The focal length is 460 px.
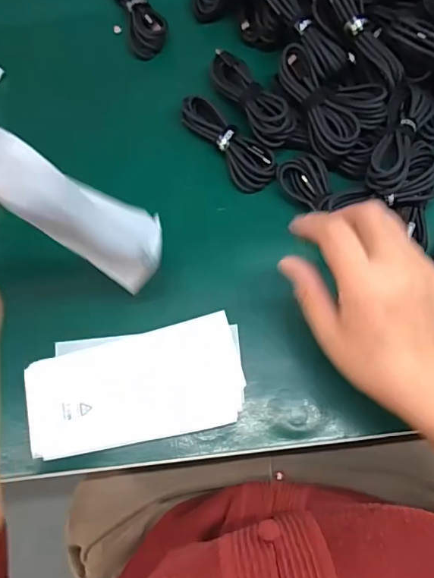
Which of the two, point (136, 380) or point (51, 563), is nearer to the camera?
point (136, 380)

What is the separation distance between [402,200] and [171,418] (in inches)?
10.45

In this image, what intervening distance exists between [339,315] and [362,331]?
18mm

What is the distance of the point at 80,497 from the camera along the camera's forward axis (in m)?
0.492

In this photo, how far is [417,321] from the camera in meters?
0.275

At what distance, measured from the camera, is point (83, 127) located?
19.33 inches

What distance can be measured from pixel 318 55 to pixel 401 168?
13.3cm

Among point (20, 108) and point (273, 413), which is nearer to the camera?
point (273, 413)

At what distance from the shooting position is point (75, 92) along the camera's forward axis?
19.64 inches

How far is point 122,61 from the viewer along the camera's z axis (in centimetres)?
50.1

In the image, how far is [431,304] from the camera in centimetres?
28.2

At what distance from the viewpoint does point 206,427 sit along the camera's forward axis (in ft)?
1.212

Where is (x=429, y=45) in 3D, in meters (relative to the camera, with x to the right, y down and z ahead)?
(0.177, -0.201, 0.407)

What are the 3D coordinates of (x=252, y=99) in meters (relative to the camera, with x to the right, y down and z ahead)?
(0.032, -0.170, 0.441)

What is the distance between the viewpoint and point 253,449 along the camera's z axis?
0.371 meters

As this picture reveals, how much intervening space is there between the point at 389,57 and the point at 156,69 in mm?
226

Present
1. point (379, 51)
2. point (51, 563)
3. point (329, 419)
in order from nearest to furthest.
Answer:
point (329, 419)
point (379, 51)
point (51, 563)

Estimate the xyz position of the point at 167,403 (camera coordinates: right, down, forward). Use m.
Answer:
(-0.042, 0.097, 0.380)

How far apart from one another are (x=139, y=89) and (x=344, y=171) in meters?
0.226

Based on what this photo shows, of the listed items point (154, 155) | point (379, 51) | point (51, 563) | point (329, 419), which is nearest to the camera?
point (329, 419)

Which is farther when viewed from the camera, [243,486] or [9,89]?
[9,89]

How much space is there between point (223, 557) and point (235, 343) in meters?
0.191

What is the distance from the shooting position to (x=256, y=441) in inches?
14.58
